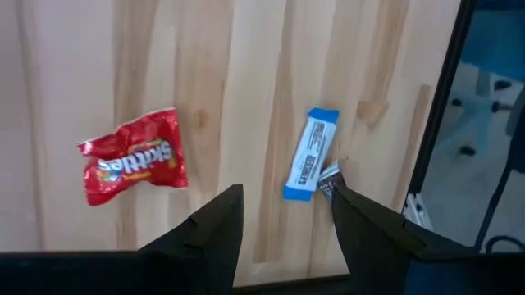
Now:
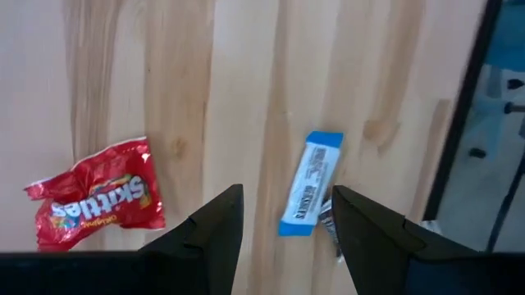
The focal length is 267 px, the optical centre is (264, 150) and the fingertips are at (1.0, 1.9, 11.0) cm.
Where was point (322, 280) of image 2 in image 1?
[320, 244]
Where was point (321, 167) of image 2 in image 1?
[320, 139]
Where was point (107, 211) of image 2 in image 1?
[144, 168]
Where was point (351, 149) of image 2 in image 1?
[345, 125]
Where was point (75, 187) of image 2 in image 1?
[117, 146]
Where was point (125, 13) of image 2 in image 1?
[162, 4]
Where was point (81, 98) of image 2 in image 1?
[123, 72]
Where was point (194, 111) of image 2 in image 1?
[215, 87]
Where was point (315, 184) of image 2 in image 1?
[315, 154]
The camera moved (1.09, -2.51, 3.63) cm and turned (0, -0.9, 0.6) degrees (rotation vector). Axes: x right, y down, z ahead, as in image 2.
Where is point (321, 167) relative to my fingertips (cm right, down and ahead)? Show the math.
Match in image 1: (320, 139)
Lens distortion: small
Without the rotation = (320, 139) rotated by (0, 0.9, -0.6) degrees = (324, 138)
Shift in y = 138 - 167 = -29 px
Pixels from centre = 138 - 150 = -12 px
Depth = (focal length * move down - pixels from centre * move ahead) / shift = (267 * (-2.51) - (-12) * 3.63) / (-29) = (-670.17 - (-43.56)) / (-29) = -626.61 / (-29) = 21.6 cm
Right of the camera = (x - centre x) * depth / focal length = (321 - 264) * 21.6 / 267 = 4.6 cm
Down from the camera = (y - centre y) * depth / focal length = (167 - 150) * 21.6 / 267 = 1.4 cm
Offset = (right, down, depth) - fingertips = (4.6, 1.4, 21.6) - (1.0, 1.9, 11.0) = (3.6, -0.5, 10.6) cm
Between the fingers? no
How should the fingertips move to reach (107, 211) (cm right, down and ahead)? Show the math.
Match in image 1: (144, 168)
Lens distortion: small
Without the rotation = (144, 168) rotated by (0, 0.9, -0.6) degrees = (149, 169)
Shift in x = 149 - 107 = 42 px
Pixels from centre = 149 - 264 = -115 px
Depth = (focal length * move right - pixels from centre * move ahead) / shift = (267 * 1.09 - (-115) * 3.63) / 42 = (291.03 - (-417.45)) / 42 = 708.48 / 42 = 16.9 cm
Right of the camera: about -10.1 cm
Down from the camera: about 4.0 cm
Offset = (right, down, depth) - fingertips = (-10.1, 4.0, 16.9) - (1.0, 1.9, 11.0) = (-11.1, 2.1, 5.9) cm
Between the fingers? no
